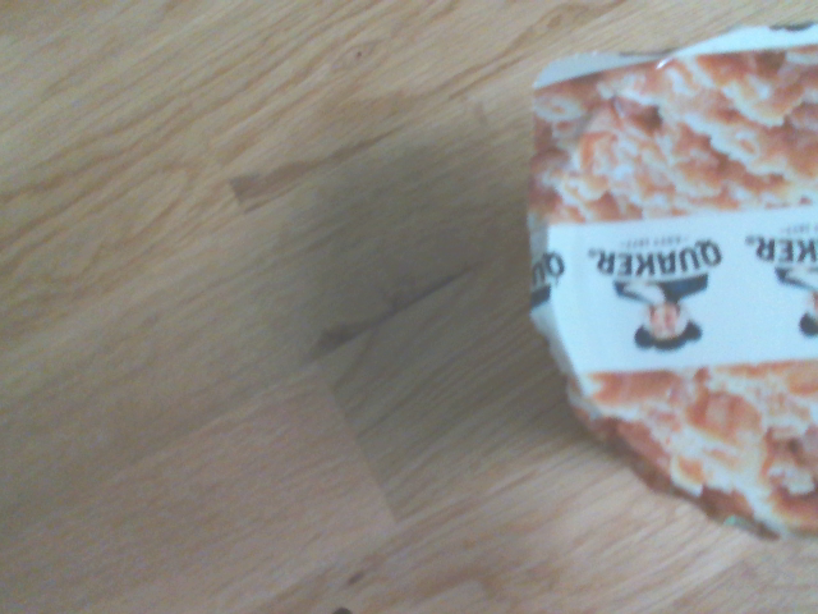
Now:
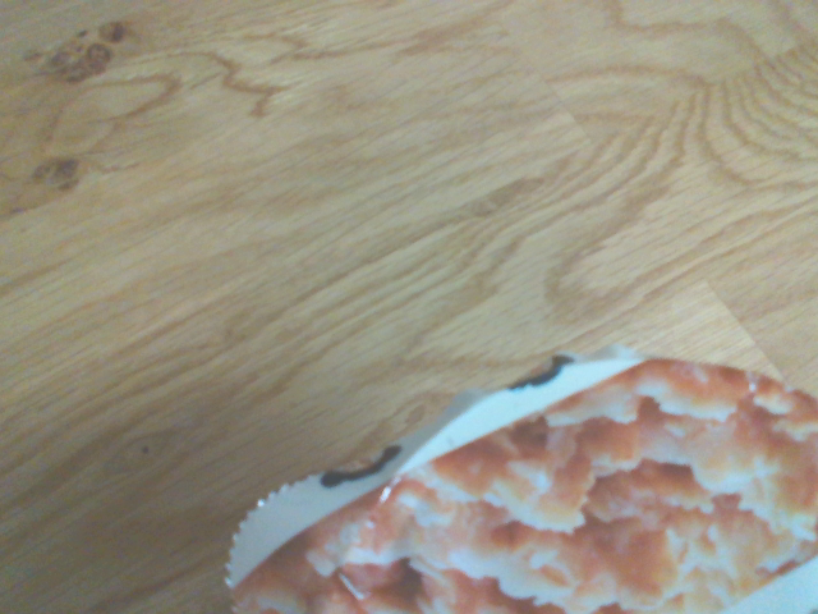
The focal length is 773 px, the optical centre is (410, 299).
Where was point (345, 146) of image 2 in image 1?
out of view
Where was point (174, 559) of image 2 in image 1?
[376, 121]
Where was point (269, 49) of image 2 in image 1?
out of view
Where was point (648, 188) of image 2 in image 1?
out of view
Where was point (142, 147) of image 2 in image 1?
out of view
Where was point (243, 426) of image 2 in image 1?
[417, 33]
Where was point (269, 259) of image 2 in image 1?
out of view
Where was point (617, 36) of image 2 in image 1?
out of view
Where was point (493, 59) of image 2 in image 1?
out of view
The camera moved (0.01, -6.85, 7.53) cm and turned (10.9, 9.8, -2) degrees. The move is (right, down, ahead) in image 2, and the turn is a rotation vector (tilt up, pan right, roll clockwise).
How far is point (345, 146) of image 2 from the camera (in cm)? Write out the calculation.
In image 1: out of view, so can't triangulate
Estimated depth ≈ 22.2 cm
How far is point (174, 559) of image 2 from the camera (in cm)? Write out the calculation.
In image 1: (376, 121)
Lens distortion: small
Corrected for the turn = (376, 121) rotated by (-10.9, -9.8, 2) degrees = (247, 266)
Disparity in y = 266 − 559 = -293 px
Pixels from centre = 266 − 299 = -33 px
Depth = (focal length × move down − pixels from centre × move ahead) / disparity = (773 × (-6.85) − (-33) × 7.53) / (-293) = (-5295.05 − (-248.49)) / (-293) = -5046.56 / (-293) = 17.2 cm
